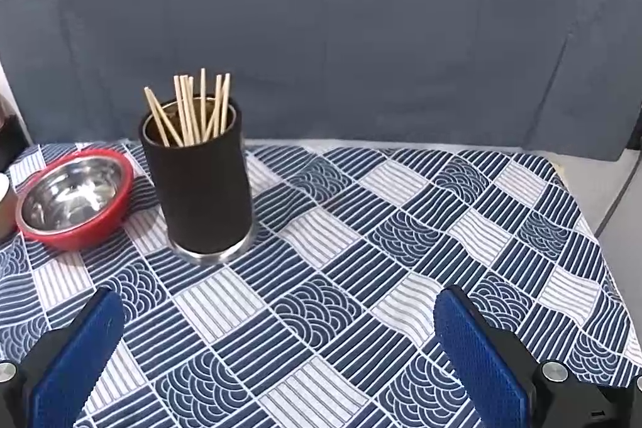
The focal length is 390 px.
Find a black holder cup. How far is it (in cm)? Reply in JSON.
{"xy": [203, 188], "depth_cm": 38.6}
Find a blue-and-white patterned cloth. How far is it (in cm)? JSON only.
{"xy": [280, 409], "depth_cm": 31.2}
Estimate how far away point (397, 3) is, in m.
0.446
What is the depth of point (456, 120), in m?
0.548
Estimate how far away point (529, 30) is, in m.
0.427
